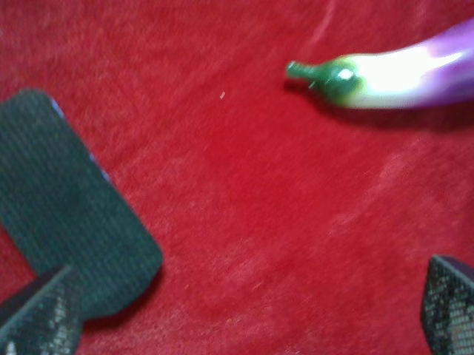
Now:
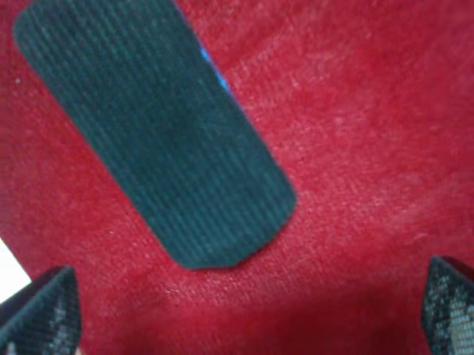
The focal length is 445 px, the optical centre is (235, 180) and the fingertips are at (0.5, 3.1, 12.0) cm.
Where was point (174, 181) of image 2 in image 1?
[67, 243]
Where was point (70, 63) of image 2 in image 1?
out of view
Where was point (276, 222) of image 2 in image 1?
[148, 271]
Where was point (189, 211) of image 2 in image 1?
[79, 267]
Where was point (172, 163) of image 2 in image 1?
[66, 230]
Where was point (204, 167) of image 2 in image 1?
[91, 231]
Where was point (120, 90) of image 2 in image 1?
[29, 179]
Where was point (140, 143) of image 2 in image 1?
[42, 217]
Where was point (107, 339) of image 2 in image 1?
out of view
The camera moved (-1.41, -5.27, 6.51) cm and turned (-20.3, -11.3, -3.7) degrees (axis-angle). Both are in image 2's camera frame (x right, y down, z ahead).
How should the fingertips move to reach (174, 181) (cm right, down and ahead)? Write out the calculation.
In image 1: (67, 243)
Lens distortion: small
With the camera's turn undone = (67, 243) rotated by (20.3, 11.3, 3.7) degrees = (162, 76)
Shift in y = 76 − 181 = -105 px
Pixels from centre = 76 − 180 = -104 px
Depth = (focal length × move down − pixels from centre × move ahead) ÷ shift = (445 × (-5.27) − (-104) × 6.51) ÷ (-105) = (-2345.15 − (-677.04)) ÷ (-105) = -1668.11 ÷ (-105) = 15.9 cm
Right of the camera = (x − centre x) × depth ÷ focal length = (174 − 235) × 15.9 ÷ 445 = -2.2 cm
Down from the camera = (y − centre y) × depth ÷ focal length = (181 − 180) × 15.9 ÷ 445 = 0.0 cm
From the fingertips = (right, down, depth) − fingertips = (-2.2, 0.0, 15.9) − (0.5, 3.1, 12.0) = (-2.7, -3.1, 3.9) cm
Is that point where the fingertips would close? no
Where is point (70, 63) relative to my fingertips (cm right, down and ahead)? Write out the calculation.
In image 1: out of view, so can't triangulate
Depth by eye ≈ 15.1 cm
Right of the camera = (x − centre x) × depth ÷ focal length = (70 − 235) × 15.1 ÷ 445 = -5.6 cm
Down from the camera = (y − centre y) × depth ÷ focal length = (63 − 180) × 15.1 ÷ 445 = -4.0 cm
From the fingertips = (right, down, depth) − fingertips = (-5.6, -4.0, 15.1) − (0.5, 3.1, 12.0) = (-6.1, -7.1, 3.1) cm
Is that point where the fingertips would close? no
